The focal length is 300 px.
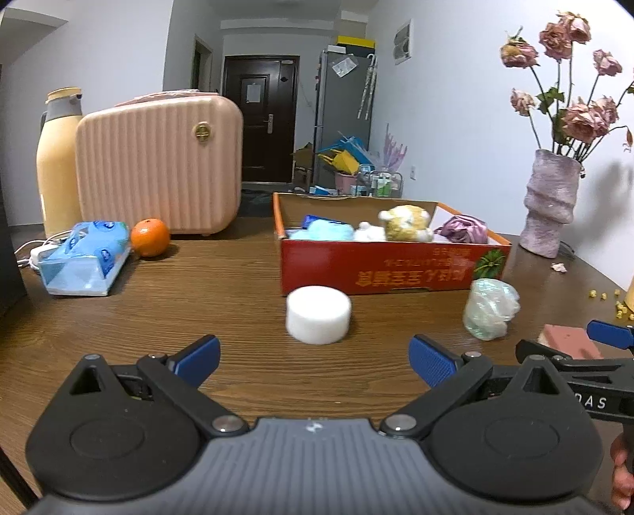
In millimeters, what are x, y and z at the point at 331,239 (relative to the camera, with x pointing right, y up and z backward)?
(18, 29, -346)

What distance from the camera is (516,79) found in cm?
77.0

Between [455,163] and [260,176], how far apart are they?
3.854m

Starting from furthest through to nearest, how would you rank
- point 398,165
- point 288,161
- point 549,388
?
point 288,161 > point 398,165 > point 549,388

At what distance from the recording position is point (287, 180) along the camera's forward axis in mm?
4755

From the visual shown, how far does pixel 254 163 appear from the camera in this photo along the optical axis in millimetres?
4579

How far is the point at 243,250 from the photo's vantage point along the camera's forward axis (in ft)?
1.463

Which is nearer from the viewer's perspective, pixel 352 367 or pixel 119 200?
pixel 352 367

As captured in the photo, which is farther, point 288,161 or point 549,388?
point 288,161

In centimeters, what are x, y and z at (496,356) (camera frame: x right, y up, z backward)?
(18.8, -9.6, -25.7)

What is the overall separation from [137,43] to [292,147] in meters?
3.034

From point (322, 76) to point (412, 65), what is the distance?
1.162 m

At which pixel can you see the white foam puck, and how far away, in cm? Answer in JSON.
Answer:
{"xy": [318, 314], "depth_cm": 26.2}

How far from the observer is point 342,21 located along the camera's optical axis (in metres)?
2.763

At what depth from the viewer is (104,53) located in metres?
1.717

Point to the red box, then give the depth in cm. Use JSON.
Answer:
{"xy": [392, 273], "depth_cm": 34.5}

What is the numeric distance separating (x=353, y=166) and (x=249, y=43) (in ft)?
10.211

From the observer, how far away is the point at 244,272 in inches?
15.20

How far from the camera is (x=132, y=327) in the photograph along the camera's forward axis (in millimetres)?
260

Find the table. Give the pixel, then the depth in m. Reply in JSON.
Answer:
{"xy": [198, 309], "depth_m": 0.303}
